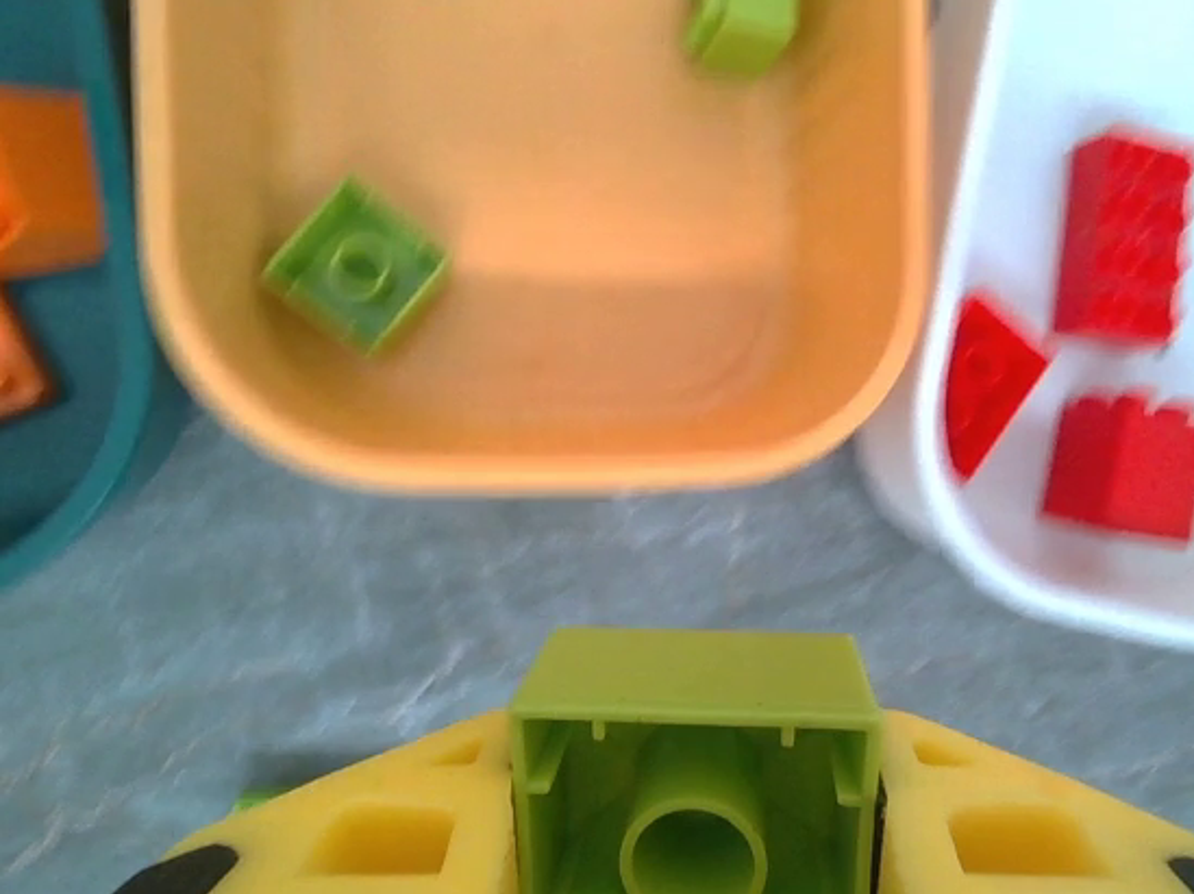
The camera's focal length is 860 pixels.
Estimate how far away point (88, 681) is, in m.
0.218
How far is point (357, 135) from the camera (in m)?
0.227
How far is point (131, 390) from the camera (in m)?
0.160
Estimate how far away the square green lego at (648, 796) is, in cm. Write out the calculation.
Physical size ≈ 3.2 cm
Edge pixels: (516, 796), (875, 796)
Apparent size = 875 - 516 = 359 px
Depth = focal length * physical size / apparent size = 860 * 3.2 / 359 = 7.7 cm
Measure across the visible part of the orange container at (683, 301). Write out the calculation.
Physical size ≈ 16.2 cm
Edge pixels: (144, 206), (925, 206)
Apparent size = 925 - 144 = 781 px
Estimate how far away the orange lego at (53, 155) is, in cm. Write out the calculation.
Physical size ≈ 4.1 cm
Edge pixels: (53, 92), (53, 270)
Apparent size = 270 - 92 = 178 px
Depth = focal length * physical size / apparent size = 860 * 4.1 / 178 = 19.8 cm
